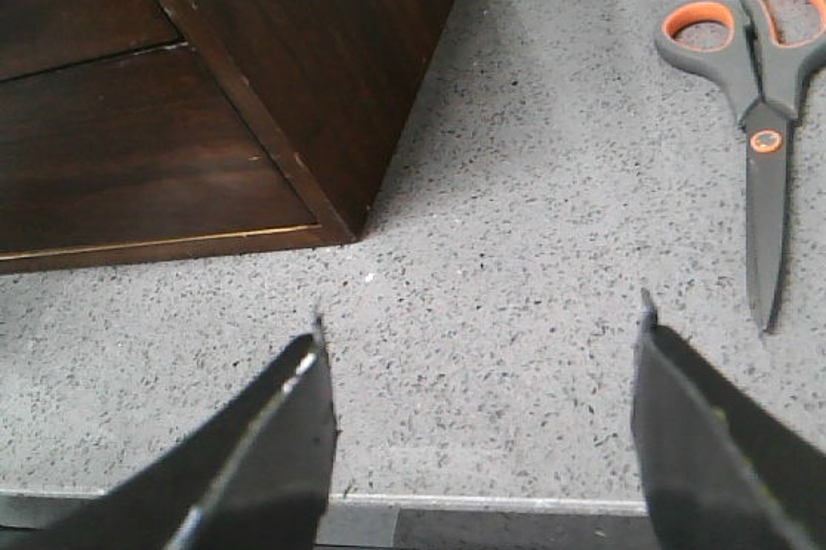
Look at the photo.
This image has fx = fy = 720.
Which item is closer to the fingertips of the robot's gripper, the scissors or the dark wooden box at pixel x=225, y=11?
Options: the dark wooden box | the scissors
the dark wooden box

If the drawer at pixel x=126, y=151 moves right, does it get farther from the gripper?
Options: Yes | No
No

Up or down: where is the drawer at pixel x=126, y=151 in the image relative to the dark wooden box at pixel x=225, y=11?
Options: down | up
down

